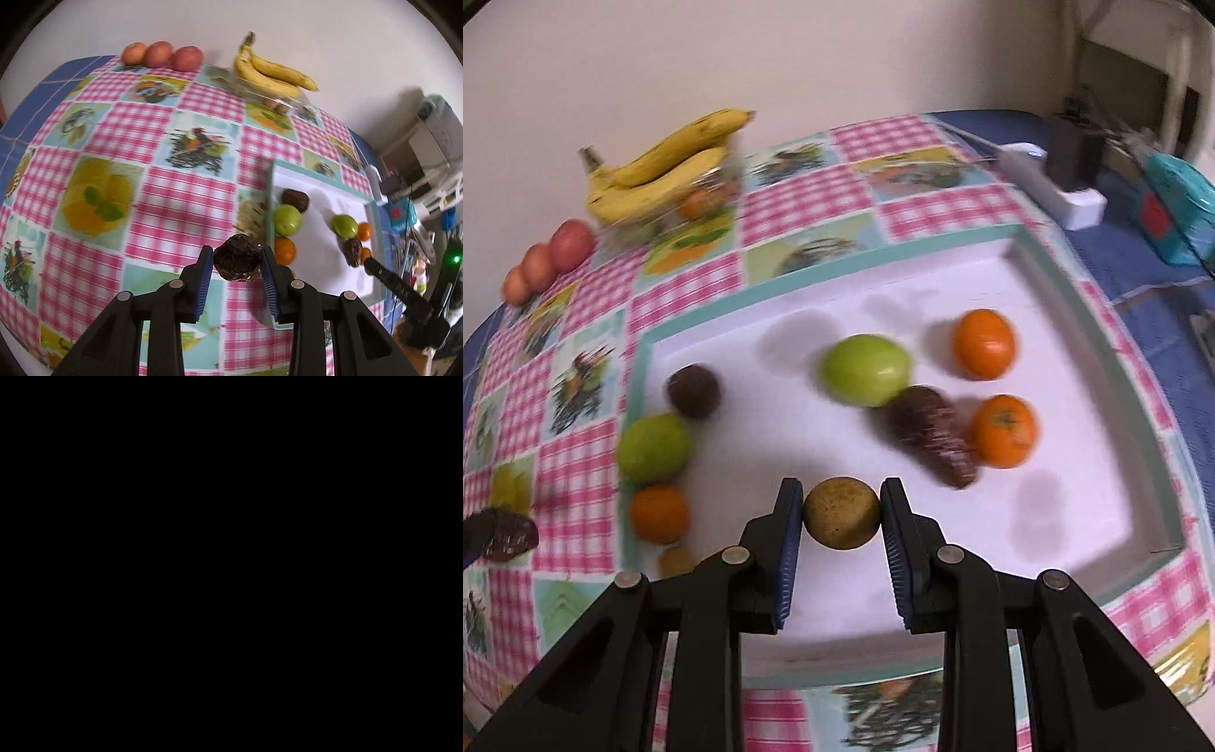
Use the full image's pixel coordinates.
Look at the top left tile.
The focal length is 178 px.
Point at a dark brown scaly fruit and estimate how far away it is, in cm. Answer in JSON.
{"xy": [237, 262], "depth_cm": 11.4}
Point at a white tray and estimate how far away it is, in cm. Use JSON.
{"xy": [333, 184], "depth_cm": 30.0}
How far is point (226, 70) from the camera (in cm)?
39.8
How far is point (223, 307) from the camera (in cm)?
18.0
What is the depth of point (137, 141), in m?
0.23
